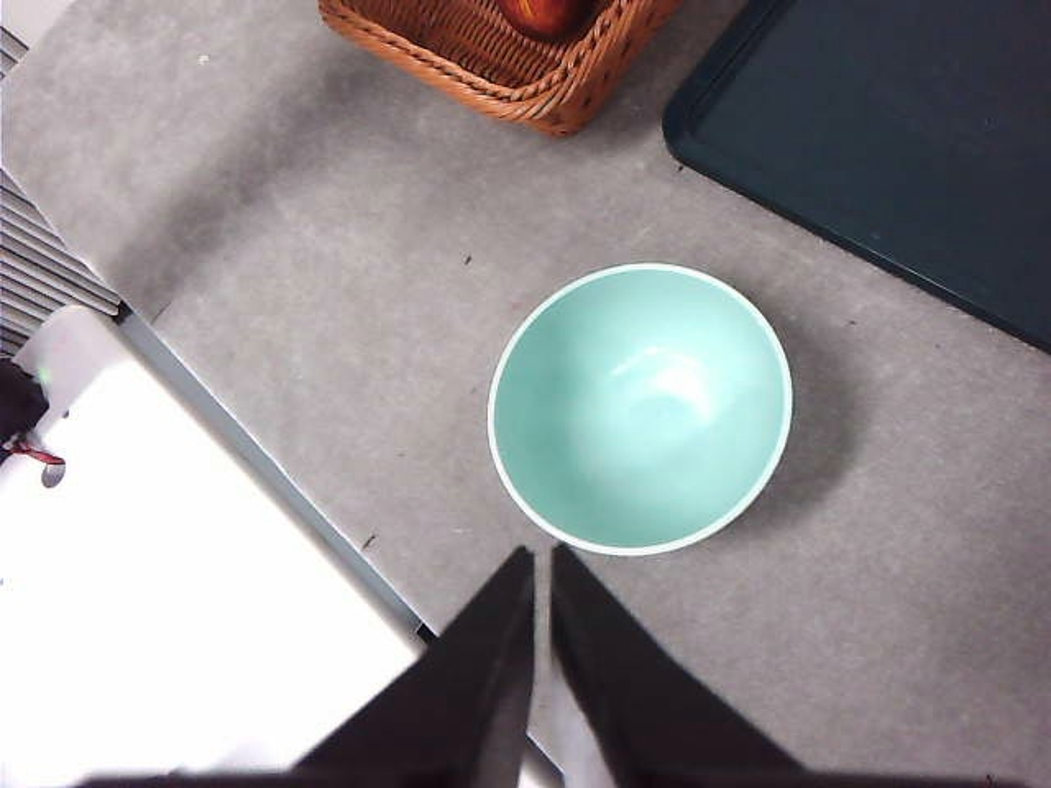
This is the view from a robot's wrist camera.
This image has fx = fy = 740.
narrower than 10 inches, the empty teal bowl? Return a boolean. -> true
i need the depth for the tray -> 13.4 inches
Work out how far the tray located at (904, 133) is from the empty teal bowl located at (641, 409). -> 6.8 inches
